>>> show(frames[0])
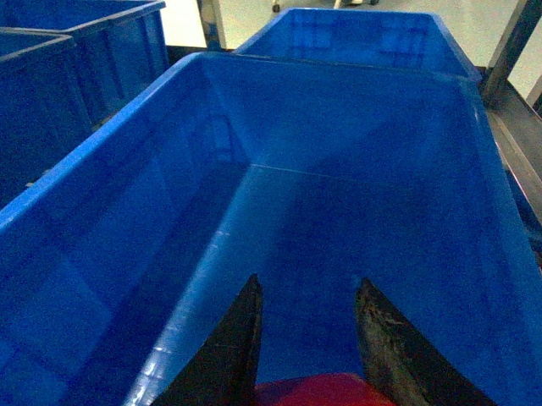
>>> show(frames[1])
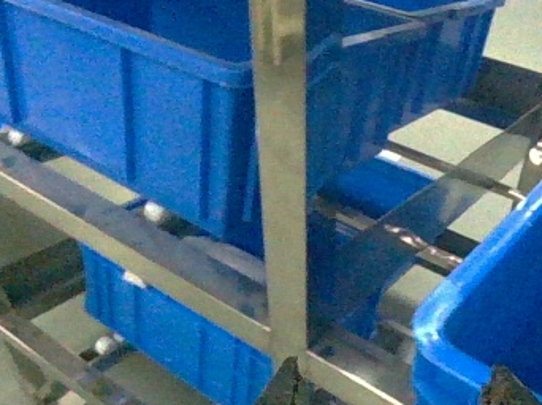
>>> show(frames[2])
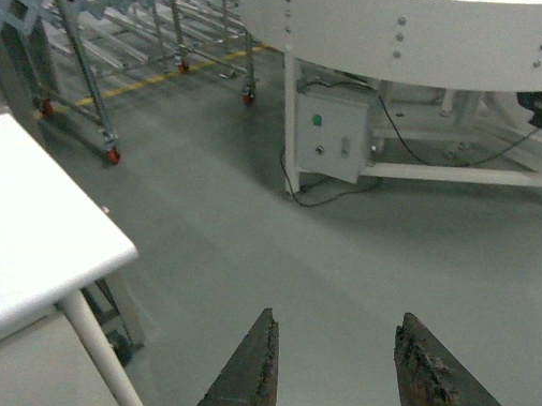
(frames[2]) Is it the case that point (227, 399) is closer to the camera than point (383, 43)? yep
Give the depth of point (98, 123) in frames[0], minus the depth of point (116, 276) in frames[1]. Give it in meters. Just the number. -0.32
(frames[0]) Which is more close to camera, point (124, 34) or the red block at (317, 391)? red block at (317, 391)
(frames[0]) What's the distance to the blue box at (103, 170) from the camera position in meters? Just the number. 0.28
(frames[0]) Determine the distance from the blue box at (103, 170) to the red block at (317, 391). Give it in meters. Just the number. 0.27
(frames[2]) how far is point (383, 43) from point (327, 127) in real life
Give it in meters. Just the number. 0.38
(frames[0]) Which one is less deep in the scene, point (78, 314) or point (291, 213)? point (78, 314)
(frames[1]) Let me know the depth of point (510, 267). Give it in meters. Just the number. 0.37
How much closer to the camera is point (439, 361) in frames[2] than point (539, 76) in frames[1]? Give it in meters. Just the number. 0.95
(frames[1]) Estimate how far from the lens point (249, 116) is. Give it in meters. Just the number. 0.55
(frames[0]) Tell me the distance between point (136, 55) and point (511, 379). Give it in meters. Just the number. 0.86
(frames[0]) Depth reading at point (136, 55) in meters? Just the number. 0.76
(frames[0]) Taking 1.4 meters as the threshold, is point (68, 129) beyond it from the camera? nope
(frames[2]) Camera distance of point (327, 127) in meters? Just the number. 1.53
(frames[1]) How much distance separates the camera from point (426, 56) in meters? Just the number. 0.88
